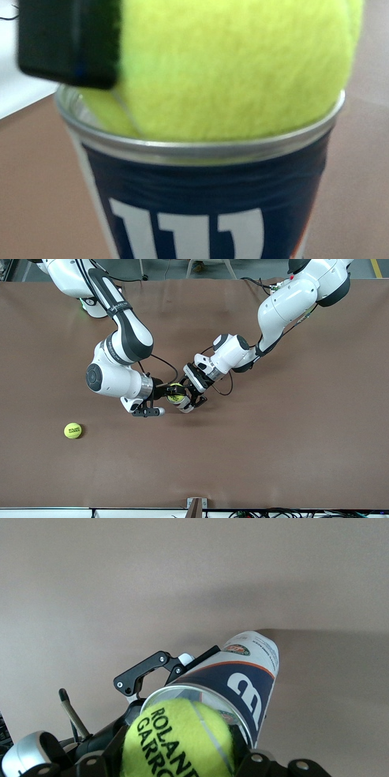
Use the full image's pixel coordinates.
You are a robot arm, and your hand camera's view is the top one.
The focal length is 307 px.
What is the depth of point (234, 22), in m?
0.055
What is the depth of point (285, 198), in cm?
7.6
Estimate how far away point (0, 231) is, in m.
0.288
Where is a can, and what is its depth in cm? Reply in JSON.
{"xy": [210, 236], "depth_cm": 7.5}
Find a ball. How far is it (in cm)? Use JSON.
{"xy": [233, 46], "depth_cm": 5.7}
